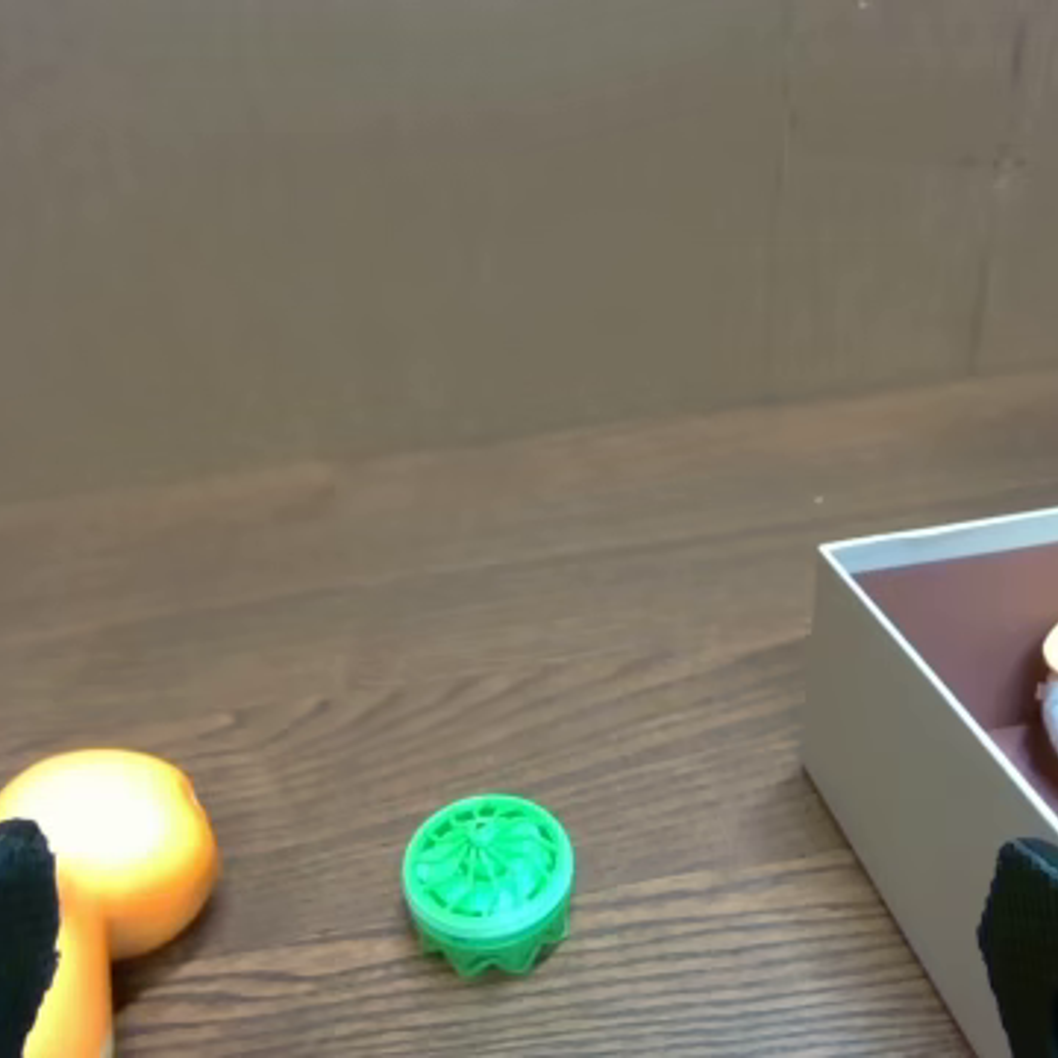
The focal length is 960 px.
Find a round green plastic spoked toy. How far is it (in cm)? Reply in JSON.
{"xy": [486, 853], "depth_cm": 28.7}
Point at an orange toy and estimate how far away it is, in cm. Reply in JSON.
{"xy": [107, 797], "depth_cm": 27.5}
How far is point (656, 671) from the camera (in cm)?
39.6
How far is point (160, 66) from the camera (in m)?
0.494
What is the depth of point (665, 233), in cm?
57.0
